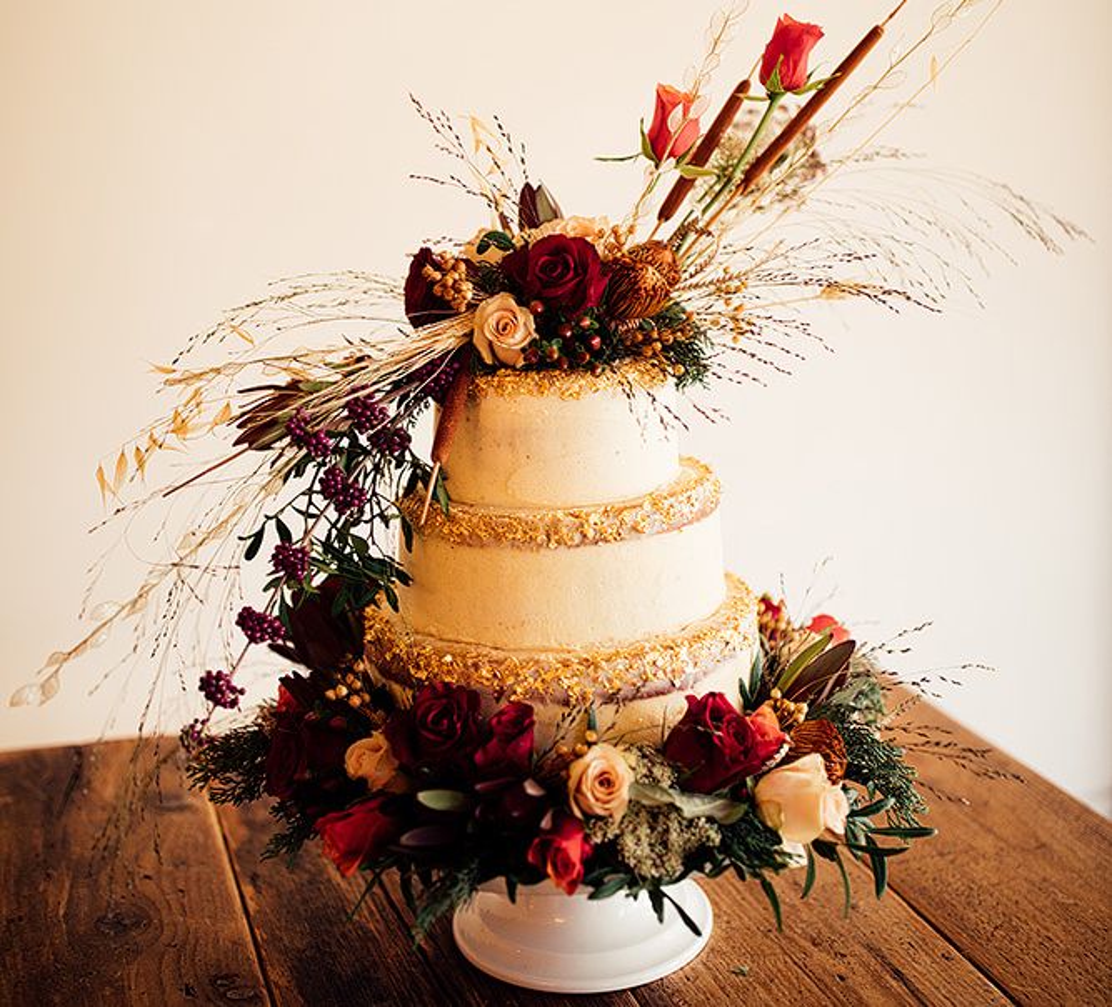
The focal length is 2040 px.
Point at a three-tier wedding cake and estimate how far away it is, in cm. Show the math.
Location: (571, 561)
Edges: (540, 374), (607, 734)
Size in the image = √((607 − 540)² + (734 − 374)²) = 366 px
True size ≈ 23.5 cm
Depth = focal length × true size ÷ size in the image = 2040 × 23.5 ÷ 366 = 131.0 cm
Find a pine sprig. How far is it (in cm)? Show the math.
Location: (232, 766)
Edges: (199, 789), (269, 732)
Size in the image = √((269 − 199)² + (789 − 732)²) = 90 px
True size ≈ 6.3 cm
Depth = focal length × true size ÷ size in the image = 2040 × 6.3 ÷ 90 = 142.8 cm
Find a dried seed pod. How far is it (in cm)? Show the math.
Location: (641, 282)
Edges: (612, 319), (667, 247)
Size in the image = √((667 − 612)² + (319 − 247)²) = 91 px
True size ≈ 5.7 cm
Depth = focal length × true size ÷ size in the image = 2040 × 5.7 ÷ 91 = 127.8 cm
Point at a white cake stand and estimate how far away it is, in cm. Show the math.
Location: (579, 936)
Edges: (455, 936), (709, 936)
Size in the image = 709 − 455 = 254 px
True size ≈ 16.7 cm
Depth = focal length × true size ÷ size in the image = 2040 × 16.7 ÷ 254 = 134.1 cm
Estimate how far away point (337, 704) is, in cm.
136.5
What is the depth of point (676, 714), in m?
1.310
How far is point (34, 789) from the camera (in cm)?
166.0
